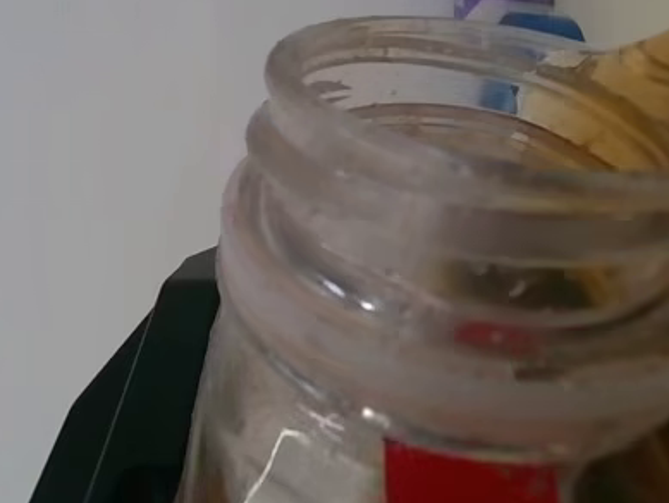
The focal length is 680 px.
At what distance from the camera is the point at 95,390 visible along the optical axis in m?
0.067

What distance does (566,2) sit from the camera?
21.64 inches

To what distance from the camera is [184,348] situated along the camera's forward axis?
68mm

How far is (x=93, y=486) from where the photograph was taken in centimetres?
6.0

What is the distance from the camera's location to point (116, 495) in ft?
0.197

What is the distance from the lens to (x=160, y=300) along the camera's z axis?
0.073 metres

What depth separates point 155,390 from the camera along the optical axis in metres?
0.066
